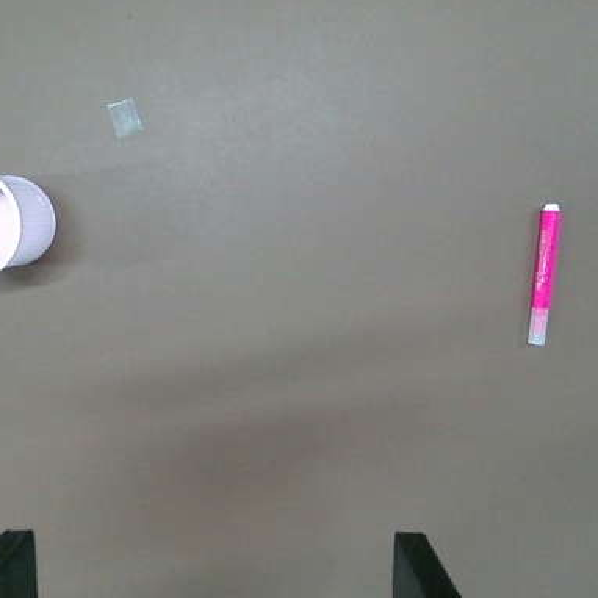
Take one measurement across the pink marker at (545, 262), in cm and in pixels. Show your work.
Physical span ≈ 13.4 cm
Opposite edges: (537, 345), (551, 204)
Span in pixels = sqrt((551 - 537)^2 + (345 - 204)^2) = 142 px
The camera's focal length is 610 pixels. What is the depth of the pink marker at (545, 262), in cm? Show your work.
Distance = focal length * physical span / span in pixels = 610 * 13.4 / 142 = 57.6 cm
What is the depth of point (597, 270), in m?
0.57
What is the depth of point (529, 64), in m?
0.54
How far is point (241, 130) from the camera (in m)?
0.55
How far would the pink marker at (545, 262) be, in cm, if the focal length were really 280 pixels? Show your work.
Distance = focal length * physical span / span in pixels = 280 * 13.4 / 142 = 26.4 cm
